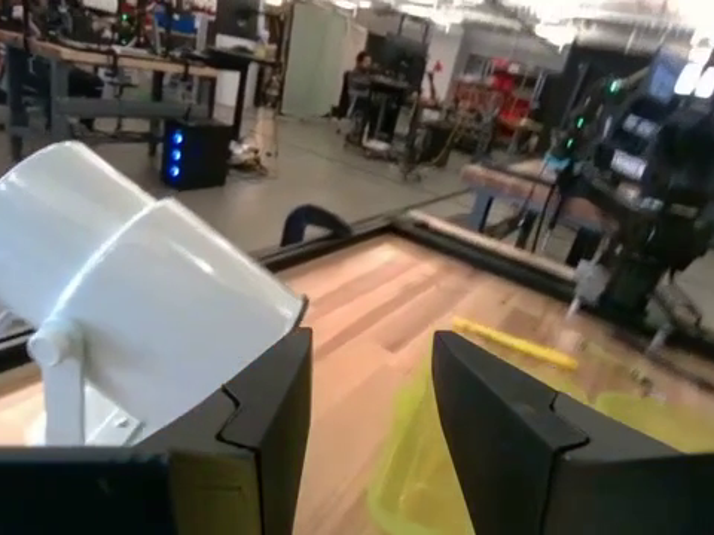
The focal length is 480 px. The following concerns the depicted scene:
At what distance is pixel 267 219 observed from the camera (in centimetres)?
327.3

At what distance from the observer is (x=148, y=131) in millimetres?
4136

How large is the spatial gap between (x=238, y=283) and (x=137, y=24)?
371.2cm

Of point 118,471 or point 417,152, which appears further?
point 417,152

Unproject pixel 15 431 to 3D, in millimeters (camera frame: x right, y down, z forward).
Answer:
(-214, 103, 288)

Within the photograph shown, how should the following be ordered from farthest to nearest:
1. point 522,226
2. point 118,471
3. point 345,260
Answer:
1. point 522,226
2. point 345,260
3. point 118,471

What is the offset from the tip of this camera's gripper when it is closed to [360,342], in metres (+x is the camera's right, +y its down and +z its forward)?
(-0.002, 0.055, 0.370)

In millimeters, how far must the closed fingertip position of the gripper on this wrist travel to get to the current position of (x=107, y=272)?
161

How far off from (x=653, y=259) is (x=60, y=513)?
2.393 ft

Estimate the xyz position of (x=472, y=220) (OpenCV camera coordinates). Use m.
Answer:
(0.414, -0.169, 1.763)

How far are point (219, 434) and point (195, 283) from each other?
0.18m

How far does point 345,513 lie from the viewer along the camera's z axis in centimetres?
29.0

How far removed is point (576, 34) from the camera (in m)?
4.67

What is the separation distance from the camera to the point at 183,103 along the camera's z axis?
12.373 ft

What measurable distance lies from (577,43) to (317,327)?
5122 millimetres

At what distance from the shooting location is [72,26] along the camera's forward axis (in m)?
2.91

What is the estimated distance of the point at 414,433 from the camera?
14.66 inches

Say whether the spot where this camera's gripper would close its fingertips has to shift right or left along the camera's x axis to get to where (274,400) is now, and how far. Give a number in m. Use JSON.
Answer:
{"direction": "left", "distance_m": 0.018}

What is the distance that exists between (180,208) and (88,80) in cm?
391.1

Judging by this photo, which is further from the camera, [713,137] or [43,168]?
[713,137]

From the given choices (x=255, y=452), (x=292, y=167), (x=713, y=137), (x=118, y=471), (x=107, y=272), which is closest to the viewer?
(x=118, y=471)

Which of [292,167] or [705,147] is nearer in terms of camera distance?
[705,147]

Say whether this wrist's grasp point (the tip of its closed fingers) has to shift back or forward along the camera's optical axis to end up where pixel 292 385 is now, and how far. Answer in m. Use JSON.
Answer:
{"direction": "back", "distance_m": 0.033}

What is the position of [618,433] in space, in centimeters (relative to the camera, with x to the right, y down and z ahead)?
(3.4, 2.2, 6.4)

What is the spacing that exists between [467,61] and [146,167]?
336.0cm

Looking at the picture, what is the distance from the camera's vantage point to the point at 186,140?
3.44 metres

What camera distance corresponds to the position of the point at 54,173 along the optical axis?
222 mm
